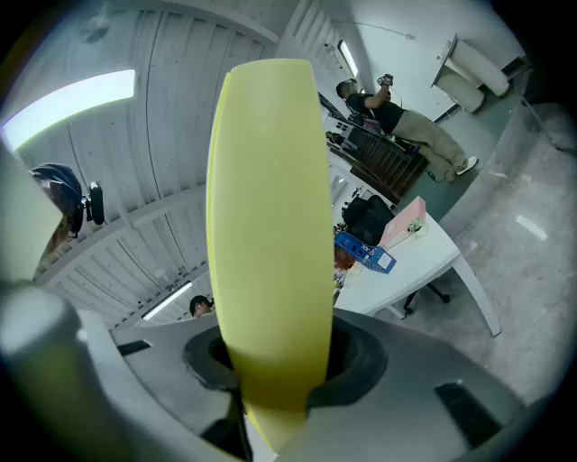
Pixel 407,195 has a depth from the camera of 2.280 m.
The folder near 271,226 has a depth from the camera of 0.053 m.
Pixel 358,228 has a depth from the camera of 1.370 m.
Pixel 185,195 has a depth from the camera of 1.415 m.
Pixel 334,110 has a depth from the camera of 3.698 m.
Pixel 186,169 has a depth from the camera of 1.316 m.
